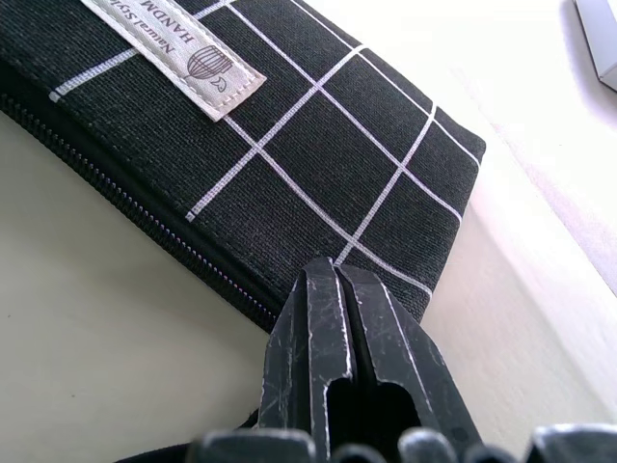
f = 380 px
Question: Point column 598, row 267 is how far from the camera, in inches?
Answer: Approx. 6.4 inches

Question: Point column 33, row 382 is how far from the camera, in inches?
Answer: Approx. 2.9 inches

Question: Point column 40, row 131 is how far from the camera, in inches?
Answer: Approx. 3.6 inches

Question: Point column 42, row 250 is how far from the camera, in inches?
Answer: Approx. 3.4 inches

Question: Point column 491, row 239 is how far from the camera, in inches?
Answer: Approx. 5.8 inches

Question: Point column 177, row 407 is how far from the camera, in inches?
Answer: Approx. 3.2 inches

